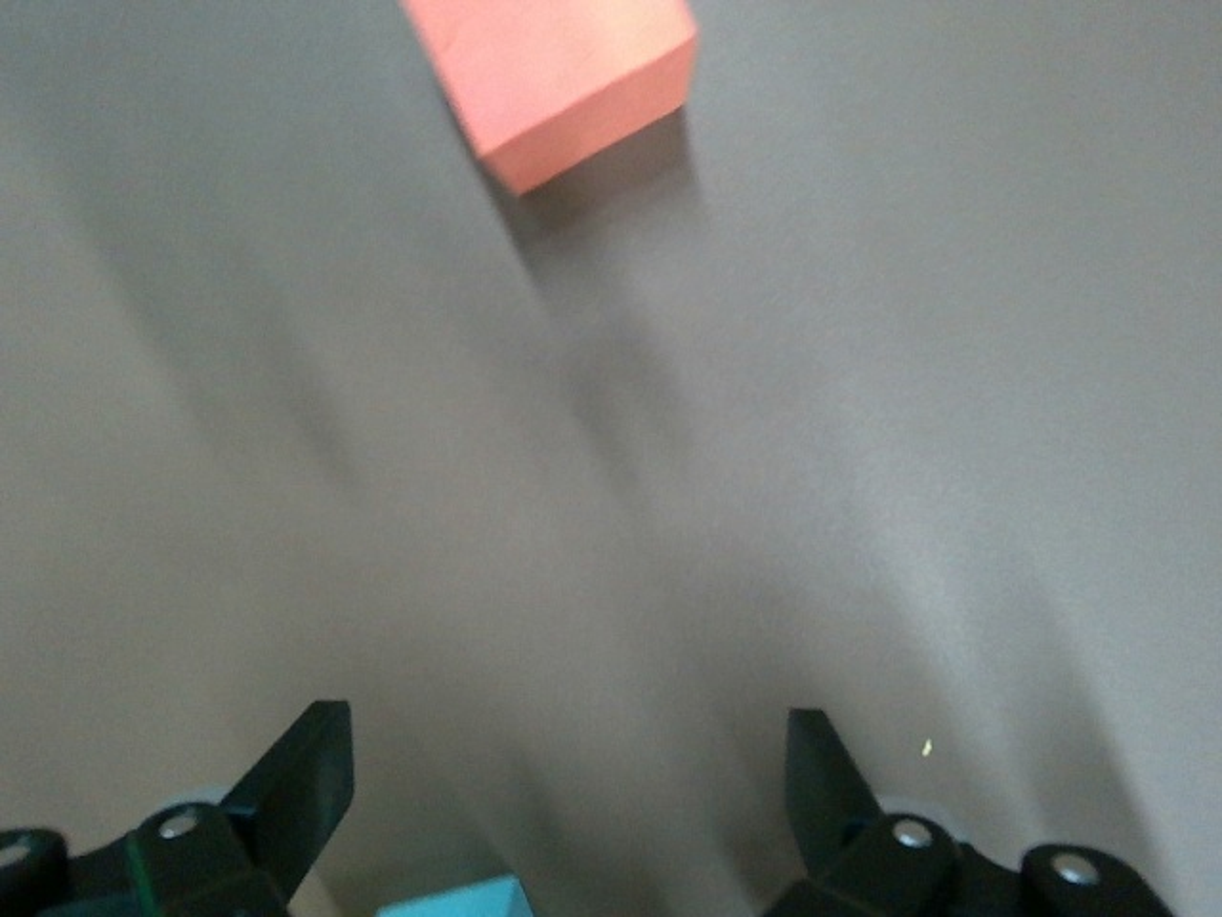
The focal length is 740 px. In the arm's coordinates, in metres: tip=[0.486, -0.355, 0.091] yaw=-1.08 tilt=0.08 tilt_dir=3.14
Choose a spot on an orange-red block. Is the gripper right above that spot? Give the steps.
Orange-red block: at (548, 81)
Going straight down, the gripper lands at: (597, 600)
Gap right in the picture ≈ -0.004 m
Gap up in the picture ≈ 0.150 m
Picture right, in the arm's axes = (cos(yaw), sin(yaw)) = (cos(-1.08), sin(-1.08)) = (0.471, -0.882)
Picture up, in the arm's axes = (-sin(yaw), cos(yaw)) = (0.882, 0.471)
Move = gap right × picture right + gap up × picture up = -0.004 × (0.471, -0.882) + 0.150 × (0.882, 0.471) = (0.130, 0.074) m
New position = tip + move = (0.486, -0.355) + (0.130, 0.074) = (0.616, -0.281) m
Length of the move = √(0.130² + 0.074²) = 0.150 m
Lined up (within 0.02 m)? 0.150 ≥ 0.02, so no
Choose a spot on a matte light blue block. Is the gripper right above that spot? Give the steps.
Matte light blue block: at (506, 889)
Going straight down, the gripper lands at: (597, 600)
Gap right in the picture ≈ -0.037 m
Gap up in the picture ≈ -0.113 m
Picture right, in the arm's axes = (cos(yaw), sin(yaw)) = (cos(-1.08), sin(-1.08)) = (0.471, -0.882)
Picture up, in the arm's axes = (-sin(yaw), cos(yaw)) = (0.882, 0.471)
Move = gap right × picture right + gap up × picture up = -0.037 × (0.471, -0.882) + (-0.113) × (0.882, 0.471) = (-0.117, -0.021) m
New position = tip + move = (0.486, -0.355) + (-0.117, -0.021) = (0.369, -0.376) m
Length of the move = √((-0.117)² + (-0.021)²) = 0.119 m
Lined up (within 0.02 m)? 0.119 ≥ 0.02, so no
